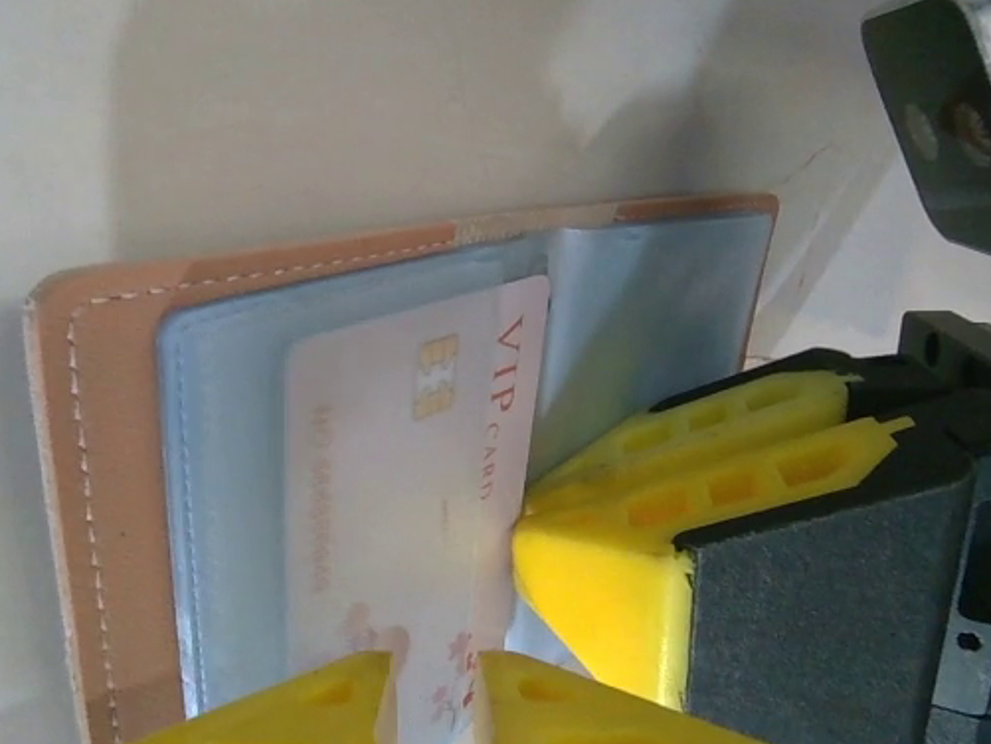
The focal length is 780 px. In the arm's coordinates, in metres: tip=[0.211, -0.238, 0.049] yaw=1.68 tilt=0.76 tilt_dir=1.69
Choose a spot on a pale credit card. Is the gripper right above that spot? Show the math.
Pale credit card: pixel (410, 406)
Spot straight below the gripper: (324, 602)
Gap right in the image ≈ 0.017 m
Gap up in the image ≈ 0.024 m
Image right, in the arm's axes = (cos(yaw), sin(yaw)) = (cos(1.68), sin(1.68)) = (-0.109, 0.994)
Image up, in the arm's axes = (-sin(yaw), cos(yaw)) = (-0.994, -0.109)
Move = gap right × image right + gap up × image up = 0.017 × (-0.109, 0.994) + 0.024 × (-0.994, -0.109) = (-0.026, 0.014) m
Goal = tip + move = (0.211, -0.238) + (-0.026, 0.014) = (0.185, -0.224) m
Distance to move = √((-0.026)² + 0.014²) = 0.030 m
Lined up (within 0.02 m)? 0.030 ≥ 0.02, so no
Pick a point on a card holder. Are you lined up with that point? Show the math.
Card holder: pixel (655, 287)
Spot straight below the gripper: (324, 602)
Gap right in the image ≈ 0.083 m
Gap up in the image ≈ 0.026 m
Image right, in the arm's axes = (cos(yaw), sin(yaw)) = (cos(1.68), sin(1.68)) = (-0.109, 0.994)
Image up, in the arm's axes = (-sin(yaw), cos(yaw)) = (-0.994, -0.109)
Move = gap right × image right + gap up × image up = 0.083 × (-0.109, 0.994) + 0.026 × (-0.994, -0.109) = (-0.035, 0.080) m
Goal = tip + move = (0.211, -0.238) + (-0.035, 0.080) = (0.176, -0.158) m
Distance to move = √((-0.035)² + 0.080²) = 0.087 m
Lined up (within 0.02 m)? 0.087 ≥ 0.02, so no
